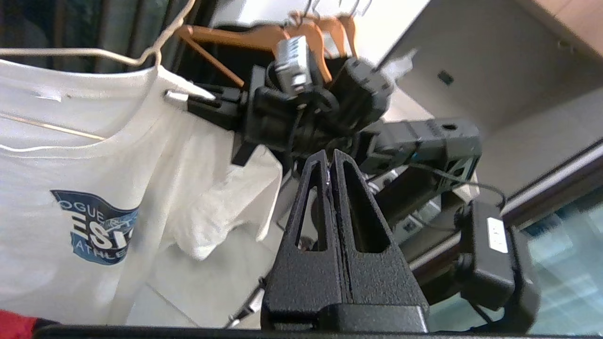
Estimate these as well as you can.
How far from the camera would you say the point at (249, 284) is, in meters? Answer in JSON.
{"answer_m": 1.61}
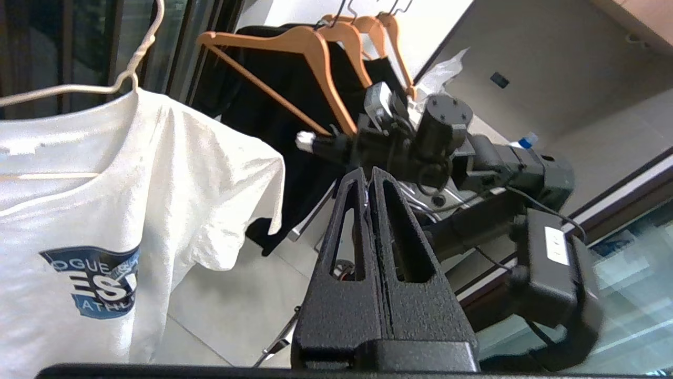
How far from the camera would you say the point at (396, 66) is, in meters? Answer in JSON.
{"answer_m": 0.97}
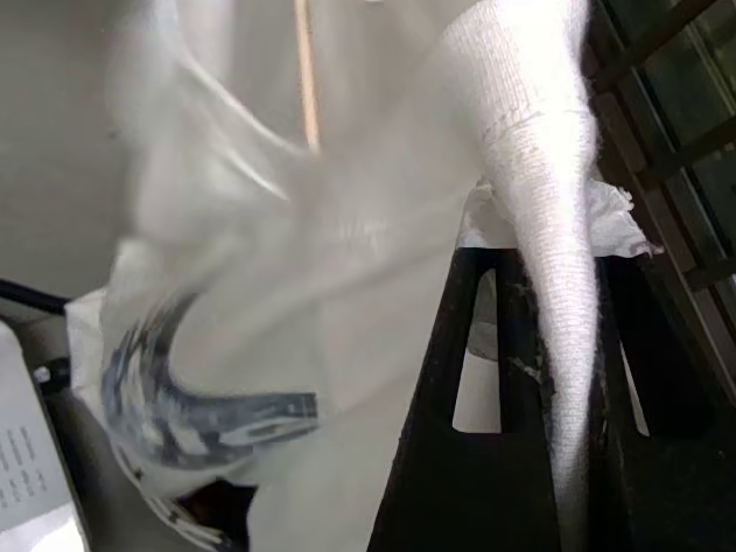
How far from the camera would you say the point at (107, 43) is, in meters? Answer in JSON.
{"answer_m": 1.04}
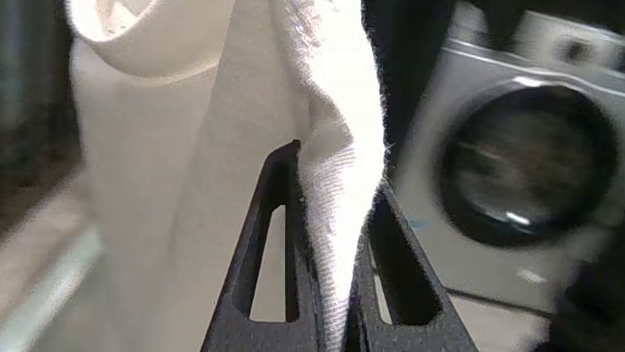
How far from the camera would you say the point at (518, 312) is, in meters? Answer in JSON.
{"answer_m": 1.67}
